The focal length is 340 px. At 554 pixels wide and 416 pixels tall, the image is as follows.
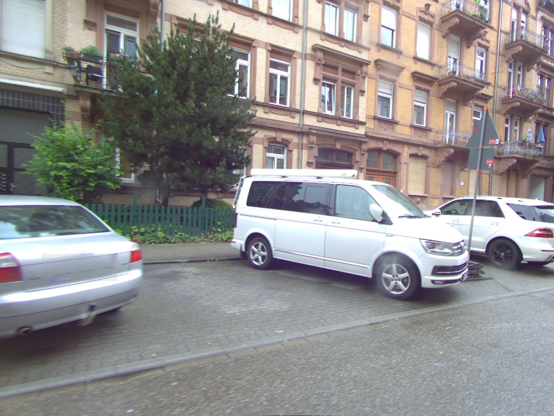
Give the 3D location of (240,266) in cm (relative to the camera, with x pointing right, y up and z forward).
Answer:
(-79, -123, 747)

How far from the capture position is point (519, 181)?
24.0m

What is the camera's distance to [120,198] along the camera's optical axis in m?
12.4

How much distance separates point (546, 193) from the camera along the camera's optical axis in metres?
26.0

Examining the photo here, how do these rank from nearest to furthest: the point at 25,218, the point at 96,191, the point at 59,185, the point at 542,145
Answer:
1. the point at 25,218
2. the point at 59,185
3. the point at 96,191
4. the point at 542,145

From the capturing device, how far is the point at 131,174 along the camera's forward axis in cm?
1266

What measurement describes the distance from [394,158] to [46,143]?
15.8m

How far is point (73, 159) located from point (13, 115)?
138 inches

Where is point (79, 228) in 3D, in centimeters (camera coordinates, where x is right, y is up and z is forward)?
(-196, -20, 353)

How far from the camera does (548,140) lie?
1019 inches

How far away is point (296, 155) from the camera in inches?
612

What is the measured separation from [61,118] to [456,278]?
1228 cm

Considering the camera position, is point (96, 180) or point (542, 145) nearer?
point (96, 180)

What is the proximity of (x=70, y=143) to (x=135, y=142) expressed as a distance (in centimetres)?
180

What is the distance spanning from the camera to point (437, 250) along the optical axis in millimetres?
5270

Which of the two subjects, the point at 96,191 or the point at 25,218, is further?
the point at 96,191

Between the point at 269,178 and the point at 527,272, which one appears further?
the point at 527,272

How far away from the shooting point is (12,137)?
1125 centimetres

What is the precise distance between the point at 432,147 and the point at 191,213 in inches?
617

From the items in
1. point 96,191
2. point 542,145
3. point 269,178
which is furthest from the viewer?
point 542,145

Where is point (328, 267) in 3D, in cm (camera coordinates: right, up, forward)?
(95, -104, 621)

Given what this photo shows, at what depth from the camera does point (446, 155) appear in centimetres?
2038

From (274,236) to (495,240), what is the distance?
19.2ft
